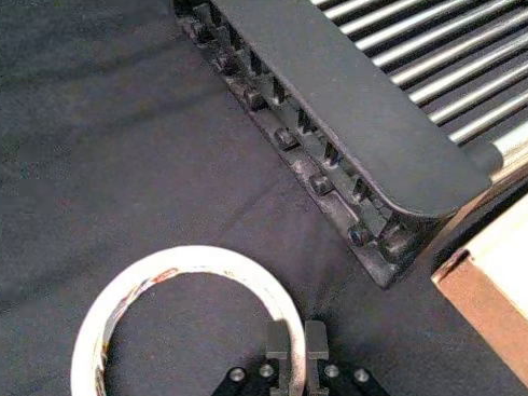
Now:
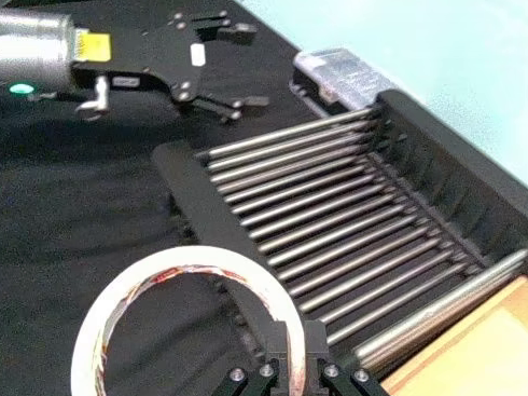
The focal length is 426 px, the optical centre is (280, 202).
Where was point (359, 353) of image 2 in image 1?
[501, 148]
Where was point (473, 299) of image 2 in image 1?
out of view
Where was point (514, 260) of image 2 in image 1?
out of view
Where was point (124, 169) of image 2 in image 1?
out of view
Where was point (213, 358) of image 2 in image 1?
[256, 195]
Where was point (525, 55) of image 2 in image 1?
out of view
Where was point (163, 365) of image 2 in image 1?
[187, 208]
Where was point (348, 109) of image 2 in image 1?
out of view
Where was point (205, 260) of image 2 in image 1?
moved
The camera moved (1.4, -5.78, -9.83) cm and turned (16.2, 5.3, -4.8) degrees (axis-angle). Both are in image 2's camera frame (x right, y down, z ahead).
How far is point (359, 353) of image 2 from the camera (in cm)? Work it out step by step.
Same point in image 1: (501, 148)
Lens distortion: small
Corrected for the turn = (501, 148) rotated by (-16.2, -5.3, 4.8) degrees = (454, 286)
Shift in x = 454 − 359 = 95 px
Pixels from centre = 454 − 280 = 174 px
Depth = (focal length × move right − pixels from centre × move ahead) ÷ shift = (426 × 1.4 − 174 × (-9.83)) ÷ 95 = (596.4 − (-1710.42)) ÷ 95 = 2306.82 ÷ 95 = 24.3 cm
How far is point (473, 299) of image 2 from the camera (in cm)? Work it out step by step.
Same point in image 1: out of view, so can't triangulate
Depth by eye ≈ 30.7 cm
